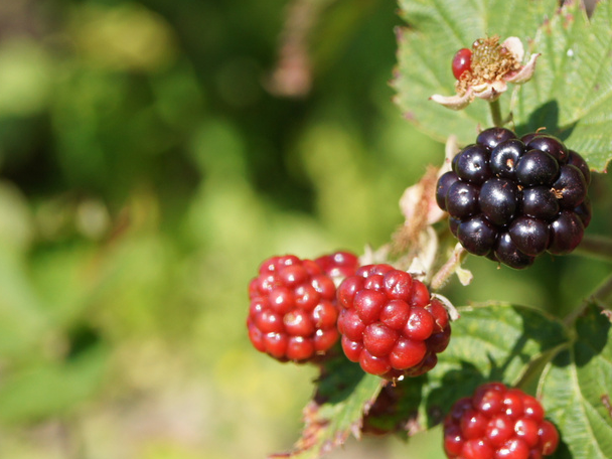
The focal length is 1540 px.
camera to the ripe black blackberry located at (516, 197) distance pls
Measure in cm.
18.0cm
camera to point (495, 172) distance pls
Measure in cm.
18.3cm
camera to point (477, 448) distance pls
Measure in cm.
18.9cm
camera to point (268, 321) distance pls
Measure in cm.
19.5cm
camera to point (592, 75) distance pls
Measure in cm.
20.4cm
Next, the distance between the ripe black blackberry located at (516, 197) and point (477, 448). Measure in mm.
32mm
